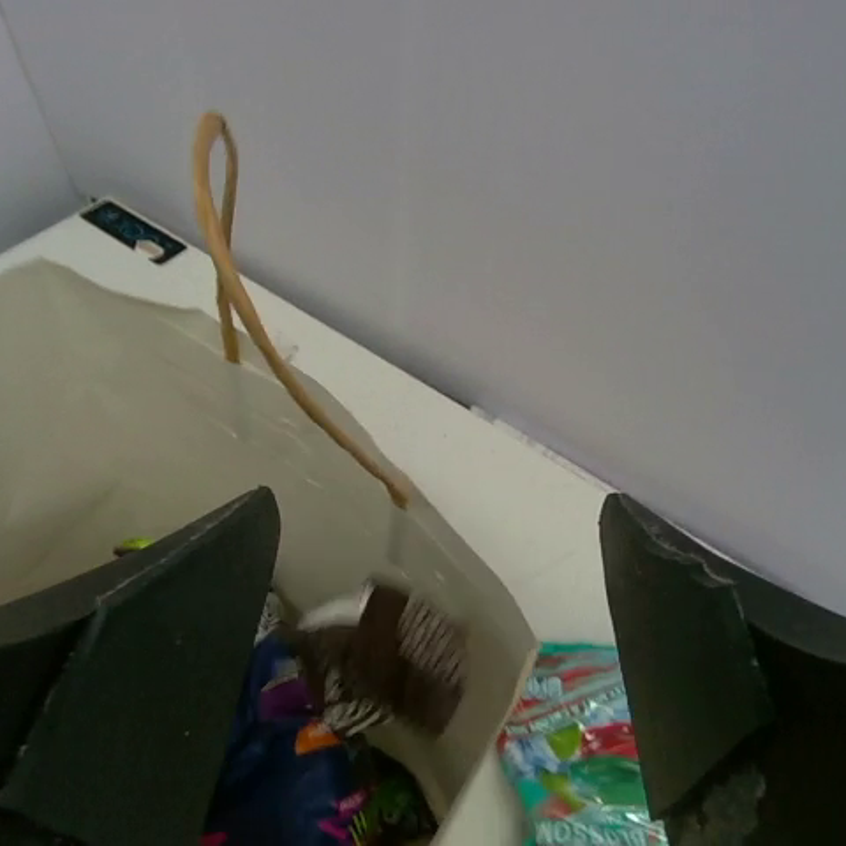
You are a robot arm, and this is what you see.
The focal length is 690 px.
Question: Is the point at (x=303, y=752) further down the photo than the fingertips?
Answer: yes

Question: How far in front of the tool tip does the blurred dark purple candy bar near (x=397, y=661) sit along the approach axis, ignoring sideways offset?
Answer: 0.7 centimetres

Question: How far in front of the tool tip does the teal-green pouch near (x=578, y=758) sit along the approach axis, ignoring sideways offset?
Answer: 1.9 centimetres

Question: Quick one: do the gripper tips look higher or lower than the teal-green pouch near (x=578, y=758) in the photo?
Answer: higher

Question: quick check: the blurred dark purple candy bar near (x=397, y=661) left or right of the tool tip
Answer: left

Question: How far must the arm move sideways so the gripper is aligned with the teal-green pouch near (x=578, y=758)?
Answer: 6.9 centimetres to the right

